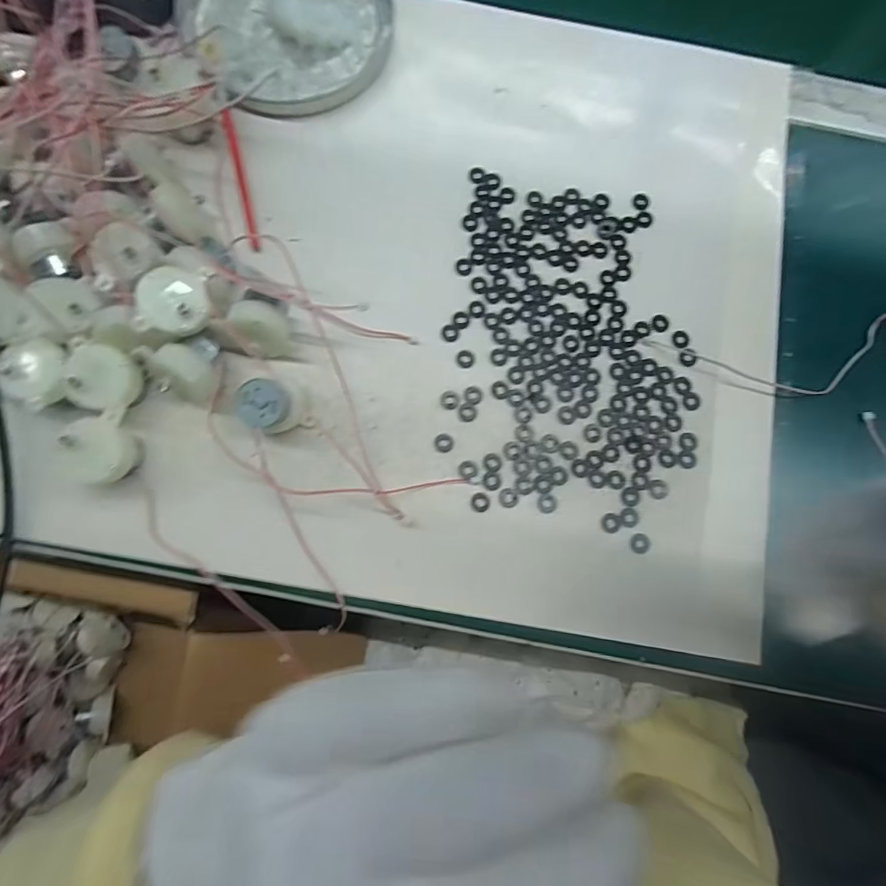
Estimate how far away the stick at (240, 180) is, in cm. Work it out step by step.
Endpoints: (224, 107), (257, 252)
True span ≈ 8.6 cm
Span in the image = √((257 − 224)² + (252 − 107)²) = 149 px
Focal length ≈ 480 px
Depth = focal length × true span / span in the image = 480 × 8.6 / 149 = 27.7 cm
